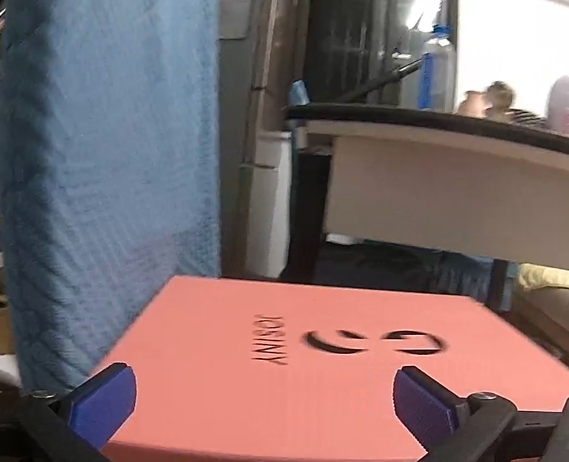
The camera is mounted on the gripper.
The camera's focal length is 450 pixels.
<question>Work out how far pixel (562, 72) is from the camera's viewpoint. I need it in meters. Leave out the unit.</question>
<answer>2.174</answer>
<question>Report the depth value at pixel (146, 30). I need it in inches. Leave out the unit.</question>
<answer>13.1</answer>
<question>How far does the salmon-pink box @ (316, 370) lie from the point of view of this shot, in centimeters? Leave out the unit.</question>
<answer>27.5</answer>
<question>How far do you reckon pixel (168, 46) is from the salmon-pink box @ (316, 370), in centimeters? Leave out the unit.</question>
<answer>31.1</answer>
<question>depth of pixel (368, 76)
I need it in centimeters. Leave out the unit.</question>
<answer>244.7</answer>
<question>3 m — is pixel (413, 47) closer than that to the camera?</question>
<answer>Yes</answer>
